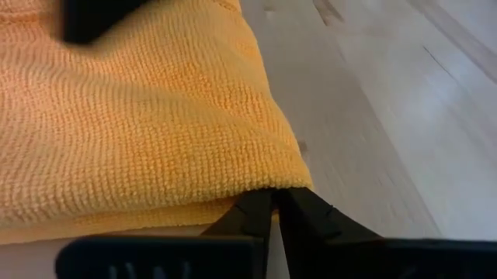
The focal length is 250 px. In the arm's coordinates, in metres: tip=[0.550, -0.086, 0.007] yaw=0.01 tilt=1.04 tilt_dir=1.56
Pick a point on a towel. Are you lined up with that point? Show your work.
Towel: at (145, 131)
Spot straight below the gripper: (273, 185)
Gap right in the picture: about -0.050 m
Gap up in the picture: about 0.007 m
Picture right, in the arm's axes = (cos(yaw), sin(yaw)) = (cos(0.01), sin(0.01)) = (1.000, 0.010)
Picture up, in the arm's axes = (-sin(yaw), cos(yaw)) = (-0.010, 1.000)
Move = gap right * picture right + gap up * picture up = -0.050 * (1.000, 0.010) + 0.007 * (-0.010, 1.000) = (-0.050, 0.007) m
Target = tip + move = (0.550, -0.086) + (-0.050, 0.007) = (0.500, -0.079) m
Length of the move = sqrt((-0.050)^2 + 0.007^2) = 0.050 m
Lined up (within 0.02 m)? 0.050 >= 0.02, so no
